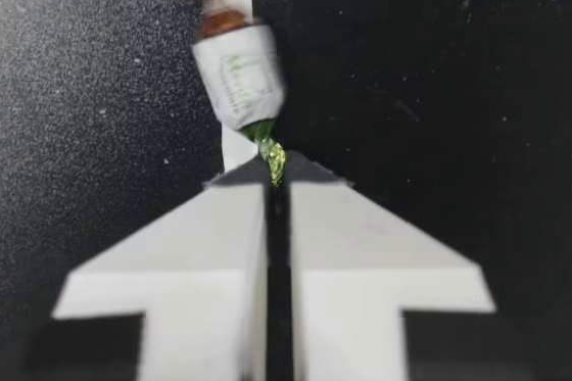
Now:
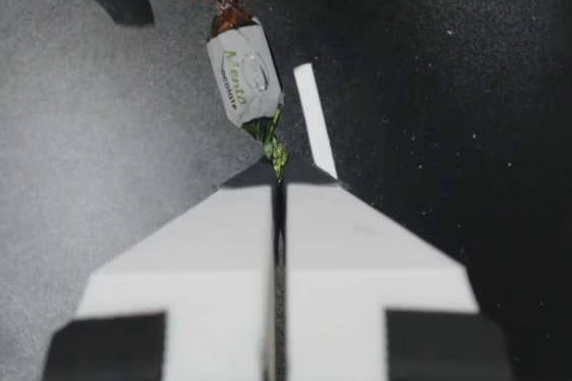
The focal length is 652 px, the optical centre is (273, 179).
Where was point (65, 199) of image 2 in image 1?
out of view
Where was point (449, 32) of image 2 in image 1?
out of view
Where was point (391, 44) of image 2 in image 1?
out of view
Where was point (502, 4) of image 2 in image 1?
out of view
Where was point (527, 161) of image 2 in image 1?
out of view
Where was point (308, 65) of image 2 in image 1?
out of view
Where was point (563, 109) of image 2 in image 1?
out of view
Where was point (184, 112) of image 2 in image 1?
out of view
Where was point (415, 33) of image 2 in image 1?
out of view
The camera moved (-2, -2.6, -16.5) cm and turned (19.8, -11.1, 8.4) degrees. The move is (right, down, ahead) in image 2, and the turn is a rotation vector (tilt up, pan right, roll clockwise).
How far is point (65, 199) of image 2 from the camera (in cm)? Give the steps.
Same point in image 1: out of view, so can't triangulate
Depth by eye ≈ 35.3 cm
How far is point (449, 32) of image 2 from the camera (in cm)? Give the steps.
Same point in image 1: out of view, so can't triangulate
Depth by eye ≈ 32.2 cm
